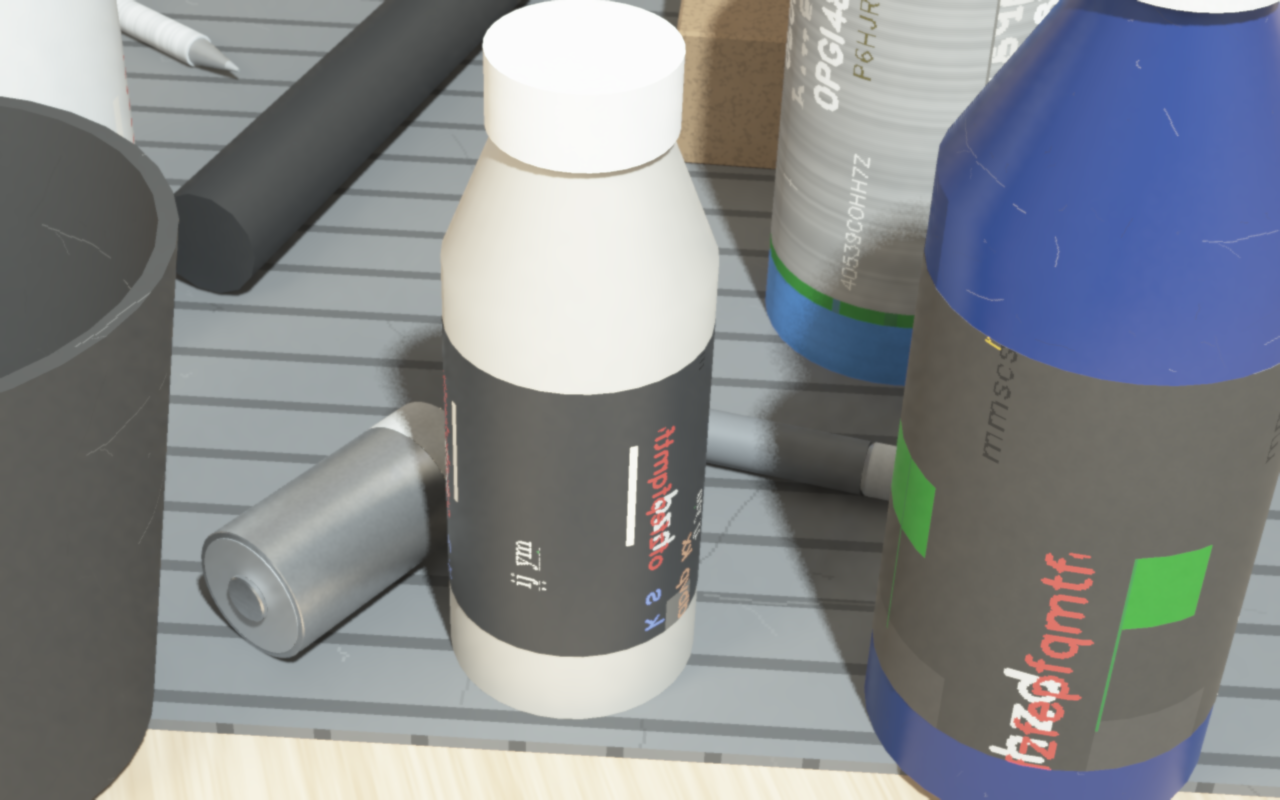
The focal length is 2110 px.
Between pixel (872,459) and the bottle at (577,367), the lens is nearest to the bottle at (577,367).
From the viewpoint of this photo, pixel (10,636) is 31.0 centimetres away.
Measured from the camera, the battery at (333,534) is 37.0 centimetres away.
Pixel (75,279) lies at roughly 34.8 centimetres from the camera.
A straight line from the bottle at (577,367) to the battery at (333,534) would be 7.1 centimetres long.
The range from the camera to pixel (900,239) is 42.7 centimetres.
The estimated depth of pixel (193,261) from the camera is 46.4 centimetres.
Of pixel (525,49) and pixel (653,663), the one with the larger depth is pixel (653,663).
